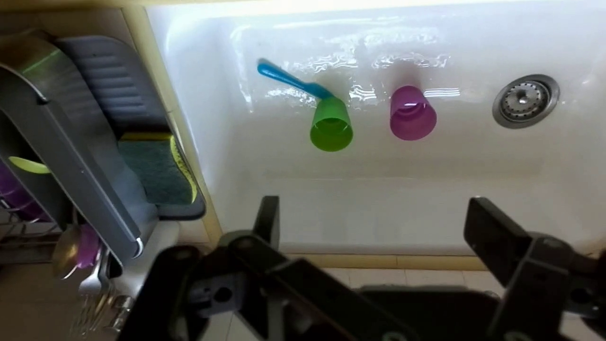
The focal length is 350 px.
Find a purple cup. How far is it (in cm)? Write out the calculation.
Pixel: (412, 115)
Edge pixels: (390, 113), (435, 113)
Size in pixels = 435 - 390 = 45 px
Actual size ≈ 7.3 cm
Distance from the camera = focal length * actual size / size in pixels = 350 * 7.3 / 45 = 56.8 cm
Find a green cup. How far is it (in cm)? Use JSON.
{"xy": [331, 112], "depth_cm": 61.6}
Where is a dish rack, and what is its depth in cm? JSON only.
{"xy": [81, 166], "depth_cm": 38.9}
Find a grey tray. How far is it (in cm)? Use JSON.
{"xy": [106, 76], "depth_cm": 42.4}
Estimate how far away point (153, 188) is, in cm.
50.0
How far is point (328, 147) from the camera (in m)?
0.645
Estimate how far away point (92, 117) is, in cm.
42.0
